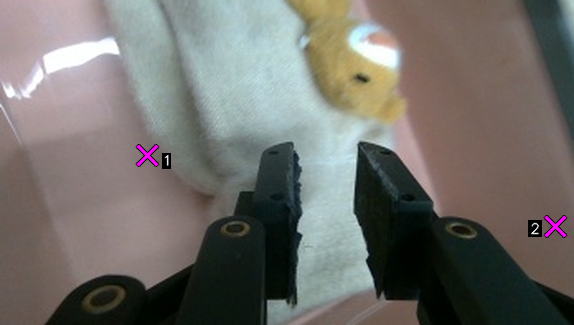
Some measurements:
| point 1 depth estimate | 6 in |
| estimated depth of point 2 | 6 in |
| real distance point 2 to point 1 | 7 in |
